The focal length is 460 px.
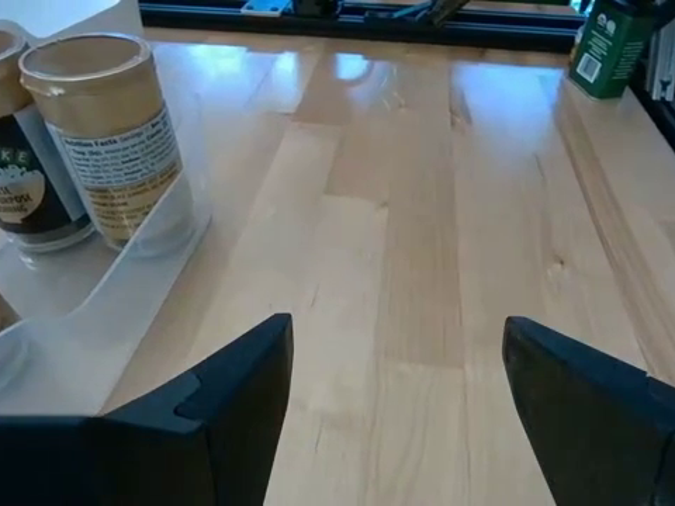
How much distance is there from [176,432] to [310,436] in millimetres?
161

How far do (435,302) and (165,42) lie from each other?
0.465m

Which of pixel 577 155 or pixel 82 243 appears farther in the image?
pixel 577 155

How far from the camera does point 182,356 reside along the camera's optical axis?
234mm

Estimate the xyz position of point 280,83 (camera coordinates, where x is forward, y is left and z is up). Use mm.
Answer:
(460, 57, 170)

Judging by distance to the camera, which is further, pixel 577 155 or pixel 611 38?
pixel 611 38

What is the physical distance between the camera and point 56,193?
9.91 inches

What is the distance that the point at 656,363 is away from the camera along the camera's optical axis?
0.232 meters

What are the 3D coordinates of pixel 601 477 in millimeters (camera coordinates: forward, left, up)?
(69, -41, -35)

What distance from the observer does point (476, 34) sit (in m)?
0.532

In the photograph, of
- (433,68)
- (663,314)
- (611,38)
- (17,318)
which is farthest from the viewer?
(433,68)

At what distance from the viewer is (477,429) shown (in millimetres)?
207

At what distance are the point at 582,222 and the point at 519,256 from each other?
6.3 cm

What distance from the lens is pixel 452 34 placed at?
21.09 inches

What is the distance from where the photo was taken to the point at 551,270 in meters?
0.278

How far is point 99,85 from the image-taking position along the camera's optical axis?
0.206 m

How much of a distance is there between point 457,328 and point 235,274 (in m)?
0.132
